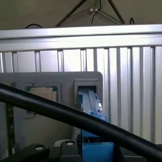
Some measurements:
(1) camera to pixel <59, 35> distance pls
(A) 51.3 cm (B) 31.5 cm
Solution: (B) 31.5 cm
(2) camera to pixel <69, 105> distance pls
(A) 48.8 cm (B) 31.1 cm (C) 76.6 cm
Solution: (B) 31.1 cm
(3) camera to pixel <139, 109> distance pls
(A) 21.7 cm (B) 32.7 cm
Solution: (B) 32.7 cm
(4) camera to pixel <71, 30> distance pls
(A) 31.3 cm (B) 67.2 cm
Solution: (A) 31.3 cm
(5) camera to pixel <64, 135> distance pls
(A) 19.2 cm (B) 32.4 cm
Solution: (B) 32.4 cm
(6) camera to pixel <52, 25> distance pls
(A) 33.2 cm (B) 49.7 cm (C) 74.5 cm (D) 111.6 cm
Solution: (D) 111.6 cm
